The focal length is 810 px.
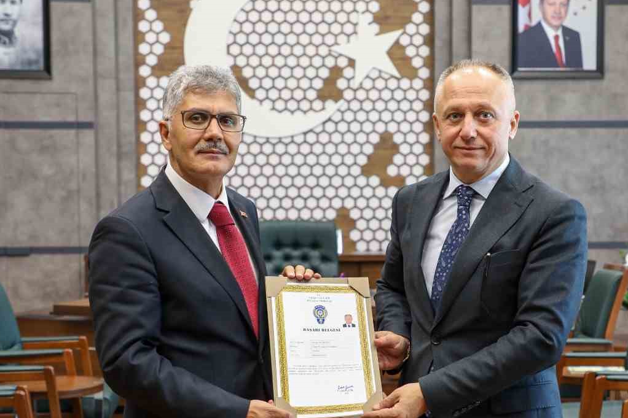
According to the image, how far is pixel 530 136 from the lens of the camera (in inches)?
248

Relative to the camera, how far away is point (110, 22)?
6175 mm

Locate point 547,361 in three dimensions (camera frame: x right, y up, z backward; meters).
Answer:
(0.50, -0.33, -1.73)

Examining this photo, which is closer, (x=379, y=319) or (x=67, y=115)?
(x=379, y=319)

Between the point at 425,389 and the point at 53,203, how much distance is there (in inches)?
195

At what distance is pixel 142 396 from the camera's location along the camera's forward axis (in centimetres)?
157

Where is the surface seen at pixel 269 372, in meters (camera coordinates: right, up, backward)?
(-0.10, -0.36, -1.76)

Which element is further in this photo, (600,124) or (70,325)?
(600,124)

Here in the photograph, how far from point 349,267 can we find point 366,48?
5.66 ft

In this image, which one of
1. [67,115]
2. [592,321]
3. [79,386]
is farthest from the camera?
[67,115]

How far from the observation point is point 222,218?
1.79 m

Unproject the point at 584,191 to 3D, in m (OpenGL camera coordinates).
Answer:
(2.10, 0.14, -6.31)

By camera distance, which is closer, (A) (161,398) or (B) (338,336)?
(A) (161,398)

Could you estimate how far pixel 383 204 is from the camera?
6427 mm

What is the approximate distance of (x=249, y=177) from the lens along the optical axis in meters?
6.37

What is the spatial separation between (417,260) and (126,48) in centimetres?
484

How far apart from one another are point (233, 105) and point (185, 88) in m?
0.10

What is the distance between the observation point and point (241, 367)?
169 cm

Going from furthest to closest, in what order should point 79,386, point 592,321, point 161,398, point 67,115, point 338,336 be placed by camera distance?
point 67,115 → point 592,321 → point 79,386 → point 338,336 → point 161,398

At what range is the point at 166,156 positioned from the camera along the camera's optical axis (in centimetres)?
617

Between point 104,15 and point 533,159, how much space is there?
11.3 feet

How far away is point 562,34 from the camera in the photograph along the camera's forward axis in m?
6.27

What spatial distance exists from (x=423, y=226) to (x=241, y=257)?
448 millimetres
